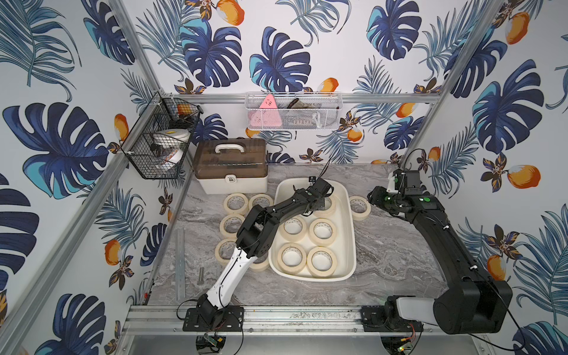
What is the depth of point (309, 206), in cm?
77.3
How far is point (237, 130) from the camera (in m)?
1.100
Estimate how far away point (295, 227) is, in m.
0.992
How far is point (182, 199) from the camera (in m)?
1.130
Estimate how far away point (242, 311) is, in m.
0.772
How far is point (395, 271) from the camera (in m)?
0.867
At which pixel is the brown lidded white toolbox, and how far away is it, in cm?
(225, 166), 98.4 cm
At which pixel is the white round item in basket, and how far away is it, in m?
(170, 138), 0.806 m
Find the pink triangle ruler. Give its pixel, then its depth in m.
(267, 115), 0.885 m
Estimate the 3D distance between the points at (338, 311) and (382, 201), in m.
0.422
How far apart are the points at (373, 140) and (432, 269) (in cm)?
64.1
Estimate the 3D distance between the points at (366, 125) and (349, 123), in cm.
8.1
